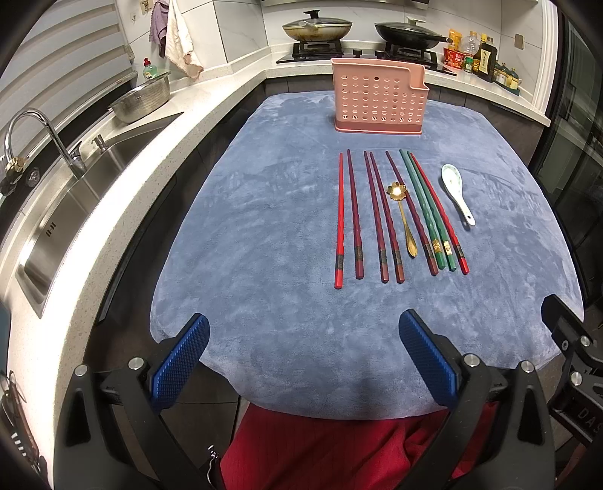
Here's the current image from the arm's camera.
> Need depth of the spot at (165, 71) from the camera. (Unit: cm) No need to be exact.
About 66cm.
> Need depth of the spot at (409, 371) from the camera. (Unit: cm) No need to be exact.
About 18cm.
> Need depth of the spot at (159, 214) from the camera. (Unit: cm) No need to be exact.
About 34cm.
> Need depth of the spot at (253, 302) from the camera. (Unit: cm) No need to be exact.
About 25cm.
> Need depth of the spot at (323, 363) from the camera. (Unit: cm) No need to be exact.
About 20cm.
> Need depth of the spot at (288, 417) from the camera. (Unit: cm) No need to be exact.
About 21cm.
